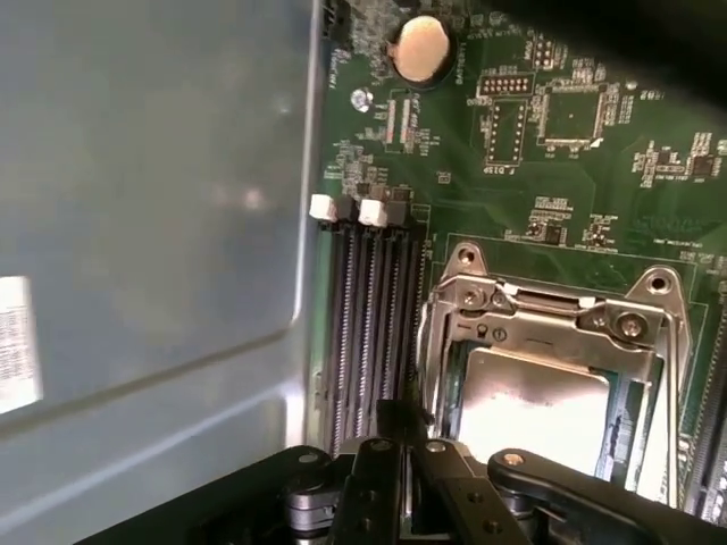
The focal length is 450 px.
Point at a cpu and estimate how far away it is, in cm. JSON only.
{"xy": [533, 400], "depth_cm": 13.9}
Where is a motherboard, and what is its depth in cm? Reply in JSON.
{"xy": [591, 227], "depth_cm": 13.2}
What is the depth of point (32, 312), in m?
0.099
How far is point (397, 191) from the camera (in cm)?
16.1
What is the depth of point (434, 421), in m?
0.160
